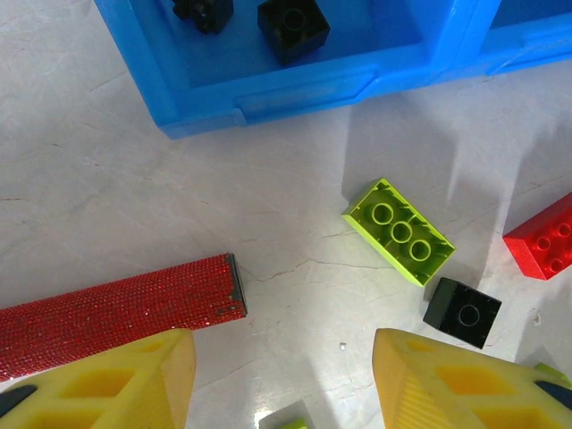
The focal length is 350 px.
If a spotlight crossed the photo starting at the left edge, would it light the lime-green brick located at (384, 218) before or after lighting the centre? Answer in JSON.
=> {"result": "after"}
Turn the image upside down: which of the lime-green brick located at (384, 218) or the black cube located at (461, 312) would now appear higher? Answer in JSON.
=> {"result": "the black cube"}
